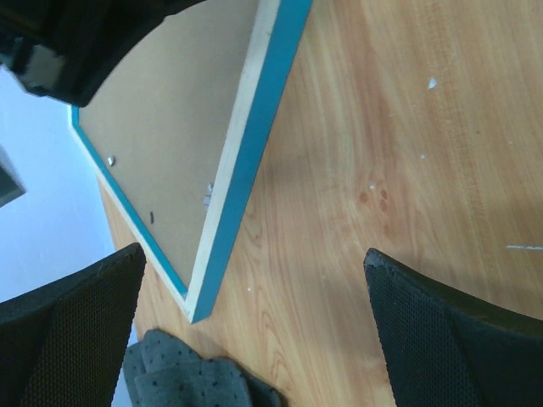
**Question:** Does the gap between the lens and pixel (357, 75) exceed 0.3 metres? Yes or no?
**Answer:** No

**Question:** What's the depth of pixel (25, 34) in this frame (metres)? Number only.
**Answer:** 0.083

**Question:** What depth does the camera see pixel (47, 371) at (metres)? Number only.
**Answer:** 0.079

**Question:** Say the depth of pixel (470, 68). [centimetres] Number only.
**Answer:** 13.3

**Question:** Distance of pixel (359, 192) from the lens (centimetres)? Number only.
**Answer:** 17.9

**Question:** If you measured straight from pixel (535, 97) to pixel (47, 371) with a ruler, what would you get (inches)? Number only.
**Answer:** 6.3

